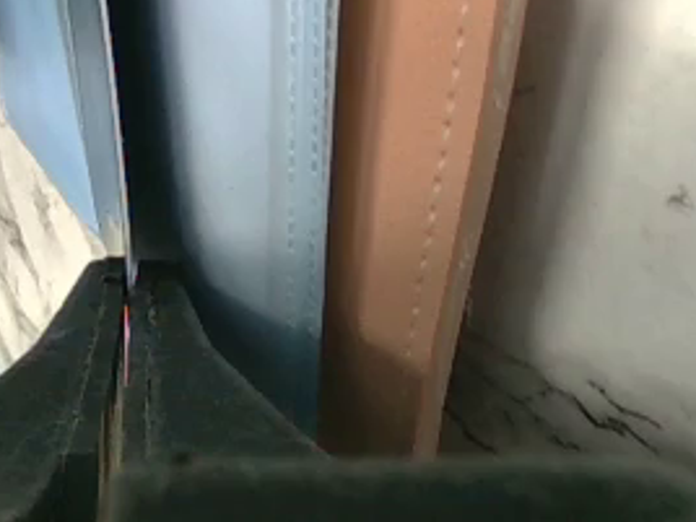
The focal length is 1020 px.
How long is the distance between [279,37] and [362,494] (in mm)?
70

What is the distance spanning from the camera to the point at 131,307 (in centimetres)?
12.2

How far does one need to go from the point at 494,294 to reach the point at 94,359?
0.041 meters

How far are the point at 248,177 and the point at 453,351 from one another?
0.030 meters

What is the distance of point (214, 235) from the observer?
0.130 m

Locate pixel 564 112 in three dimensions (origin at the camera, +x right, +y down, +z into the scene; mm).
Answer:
(18, -13, 88)

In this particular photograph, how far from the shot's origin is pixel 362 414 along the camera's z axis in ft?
0.388

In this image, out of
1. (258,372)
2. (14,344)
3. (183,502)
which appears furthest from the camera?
(14,344)

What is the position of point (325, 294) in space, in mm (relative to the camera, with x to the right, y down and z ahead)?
(-3, 4, 116)

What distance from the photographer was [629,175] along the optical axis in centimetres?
8.5

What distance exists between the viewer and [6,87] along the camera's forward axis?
203 mm

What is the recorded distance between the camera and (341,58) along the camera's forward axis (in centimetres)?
9.8

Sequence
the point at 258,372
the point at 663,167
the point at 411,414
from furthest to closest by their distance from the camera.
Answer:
the point at 258,372, the point at 411,414, the point at 663,167

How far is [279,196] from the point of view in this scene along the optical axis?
110 mm

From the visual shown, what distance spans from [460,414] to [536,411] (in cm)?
1.4

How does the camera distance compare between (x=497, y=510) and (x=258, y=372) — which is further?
(x=258, y=372)

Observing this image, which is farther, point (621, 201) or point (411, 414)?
point (411, 414)

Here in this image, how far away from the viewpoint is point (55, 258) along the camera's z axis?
0.258 meters

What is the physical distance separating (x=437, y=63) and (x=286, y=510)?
0.194 ft

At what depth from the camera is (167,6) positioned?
12.4 centimetres

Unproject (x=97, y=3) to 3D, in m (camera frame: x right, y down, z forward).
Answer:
(-0.036, -0.037, 0.140)

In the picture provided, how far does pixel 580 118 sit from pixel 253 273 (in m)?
0.048

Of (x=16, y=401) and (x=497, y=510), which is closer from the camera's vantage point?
(x=497, y=510)
